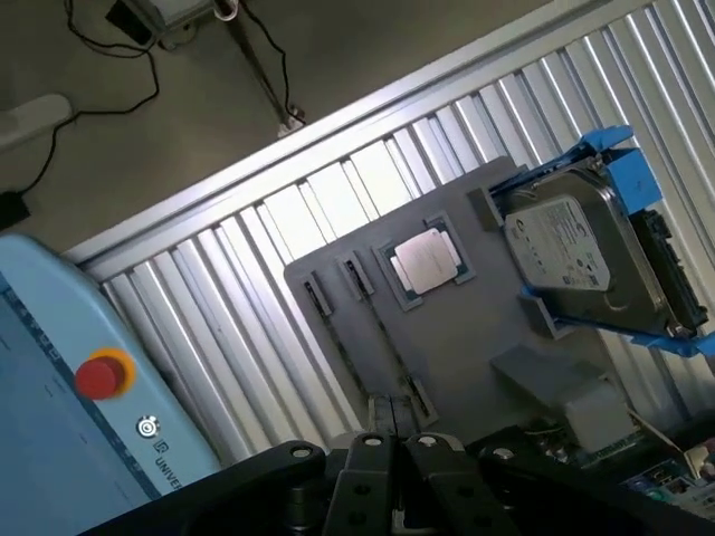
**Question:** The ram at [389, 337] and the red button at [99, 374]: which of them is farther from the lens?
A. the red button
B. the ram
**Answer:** B. the ram

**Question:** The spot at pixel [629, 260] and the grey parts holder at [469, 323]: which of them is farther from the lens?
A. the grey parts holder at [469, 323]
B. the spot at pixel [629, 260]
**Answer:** A. the grey parts holder at [469, 323]

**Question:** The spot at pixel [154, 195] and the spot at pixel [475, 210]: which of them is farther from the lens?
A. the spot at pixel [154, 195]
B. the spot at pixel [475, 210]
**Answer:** A. the spot at pixel [154, 195]

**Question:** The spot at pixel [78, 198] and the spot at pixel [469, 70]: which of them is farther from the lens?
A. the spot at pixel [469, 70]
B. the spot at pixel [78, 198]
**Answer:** B. the spot at pixel [78, 198]

